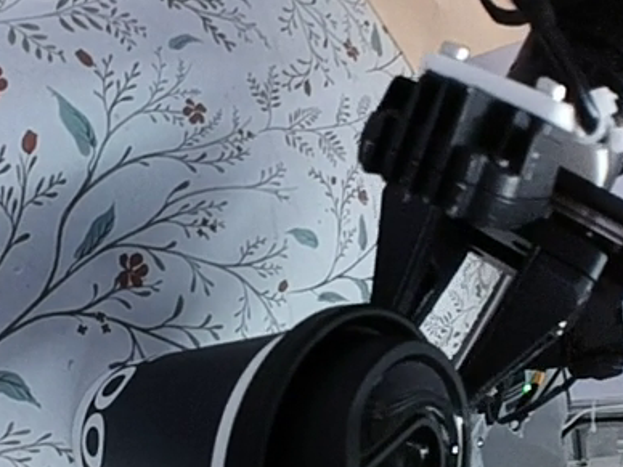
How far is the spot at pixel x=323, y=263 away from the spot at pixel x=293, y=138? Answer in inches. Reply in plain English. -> Approximately 2.9 in.
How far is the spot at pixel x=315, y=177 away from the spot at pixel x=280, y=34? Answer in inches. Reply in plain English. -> Approximately 3.7 in.
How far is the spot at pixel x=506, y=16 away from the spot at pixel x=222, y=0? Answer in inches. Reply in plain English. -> Approximately 6.6 in.
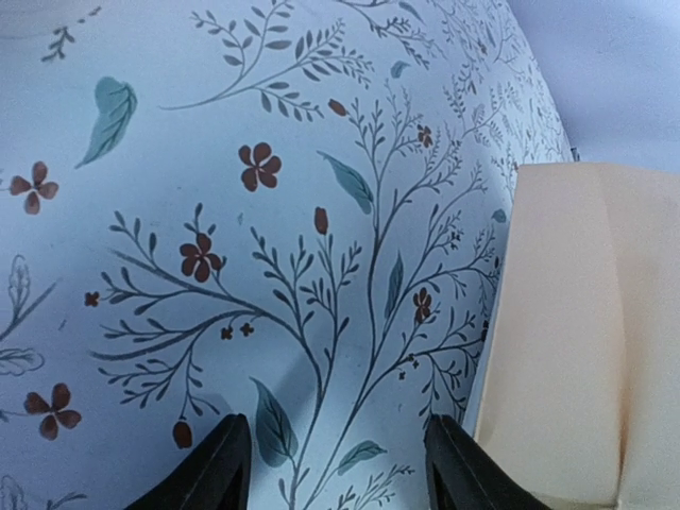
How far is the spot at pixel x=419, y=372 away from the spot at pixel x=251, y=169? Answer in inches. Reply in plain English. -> Approximately 4.4 in.
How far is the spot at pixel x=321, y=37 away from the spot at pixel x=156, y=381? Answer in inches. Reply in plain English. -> Approximately 5.7 in.
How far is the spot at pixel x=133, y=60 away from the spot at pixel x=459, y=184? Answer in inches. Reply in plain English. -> Approximately 6.9 in.
